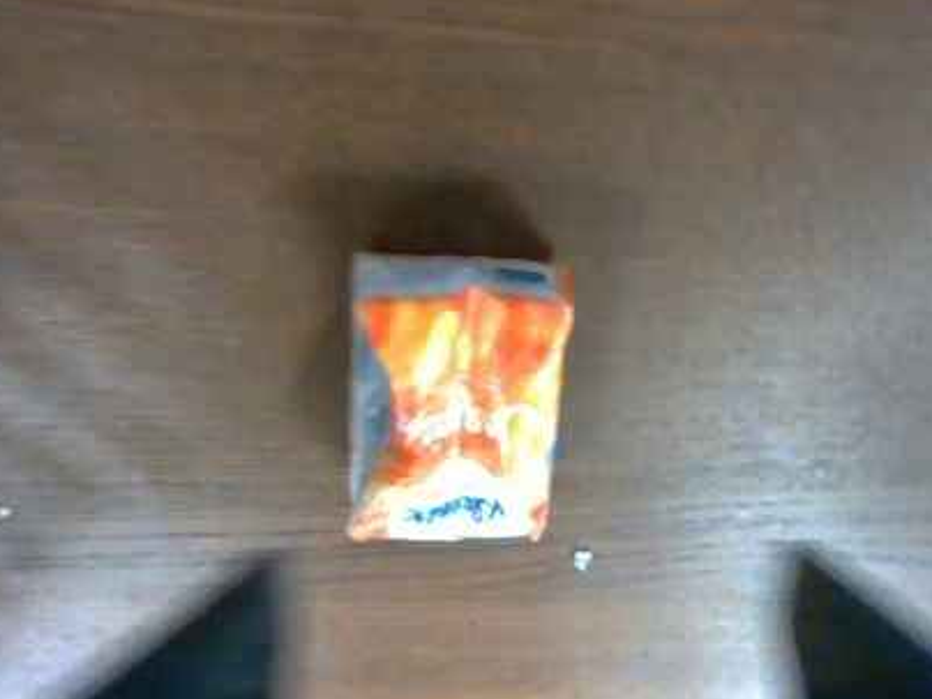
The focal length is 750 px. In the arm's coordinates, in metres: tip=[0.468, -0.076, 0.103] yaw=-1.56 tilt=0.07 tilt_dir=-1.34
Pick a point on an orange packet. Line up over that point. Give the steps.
Orange packet: at (462, 319)
Spot straight below the gripper: (511, 316)
Gap right in the image ≈ -0.011 m
Gap up in the image ≈ 0.000 m
Image right, in the arm's axes = (cos(yaw), sin(yaw)) = (cos(-1.56), sin(-1.56)) = (0.011, -1.000)
Image up, in the arm's axes = (-sin(yaw), cos(yaw)) = (1.000, 0.011)
Move = gap right · image right + gap up · image up = -0.011 · (0.011, -1.000) + 0.000 · (1.000, 0.011) = (0.000, 0.011) m
New position = tip + move = (0.468, -0.076) + (0.000, 0.011) = (0.468, -0.065) m
Length of the move = √(0.000² + 0.011²) = 0.011 m
Lined up before the move (within 0.02 m)? 0.011 < 0.02, so yes
